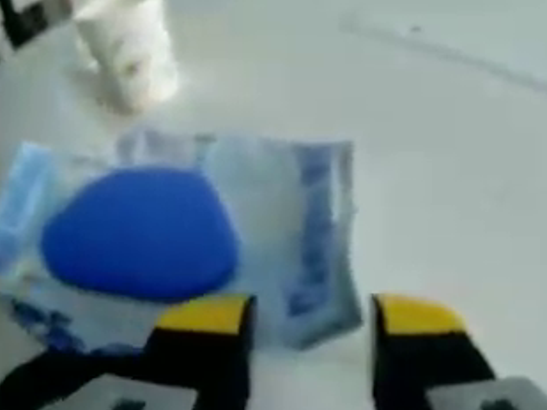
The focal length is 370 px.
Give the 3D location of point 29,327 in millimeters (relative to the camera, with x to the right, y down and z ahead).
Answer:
(-121, 68, 153)

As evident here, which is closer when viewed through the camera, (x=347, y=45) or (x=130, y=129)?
(x=130, y=129)

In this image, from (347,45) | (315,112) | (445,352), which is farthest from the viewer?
(347,45)

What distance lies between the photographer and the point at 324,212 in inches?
5.89

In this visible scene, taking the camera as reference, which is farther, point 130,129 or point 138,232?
point 130,129

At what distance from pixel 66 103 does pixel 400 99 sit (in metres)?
0.28

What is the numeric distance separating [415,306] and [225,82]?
221 mm

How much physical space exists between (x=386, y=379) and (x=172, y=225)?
12.0cm

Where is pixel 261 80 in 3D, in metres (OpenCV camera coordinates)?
(-0.010, -0.090, 0.262)

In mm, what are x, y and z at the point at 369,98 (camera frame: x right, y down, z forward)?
(61, -67, 226)

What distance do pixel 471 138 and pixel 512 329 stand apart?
11.2 centimetres

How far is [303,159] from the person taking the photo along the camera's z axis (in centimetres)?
18.1

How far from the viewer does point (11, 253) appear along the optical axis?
0.18m

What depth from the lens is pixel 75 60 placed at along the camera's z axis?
0.36 m

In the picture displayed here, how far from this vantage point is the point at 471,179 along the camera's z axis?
0.563 feet

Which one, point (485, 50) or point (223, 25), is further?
point (223, 25)

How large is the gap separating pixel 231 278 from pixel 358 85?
157mm

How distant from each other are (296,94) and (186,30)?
0.18 metres

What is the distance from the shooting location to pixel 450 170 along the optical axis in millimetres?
178

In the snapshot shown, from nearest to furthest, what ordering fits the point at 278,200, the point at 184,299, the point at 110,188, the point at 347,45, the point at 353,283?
the point at 353,283, the point at 184,299, the point at 278,200, the point at 110,188, the point at 347,45

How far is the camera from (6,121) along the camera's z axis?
1.005ft

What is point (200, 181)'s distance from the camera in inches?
7.30

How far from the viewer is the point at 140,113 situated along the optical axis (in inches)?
10.28
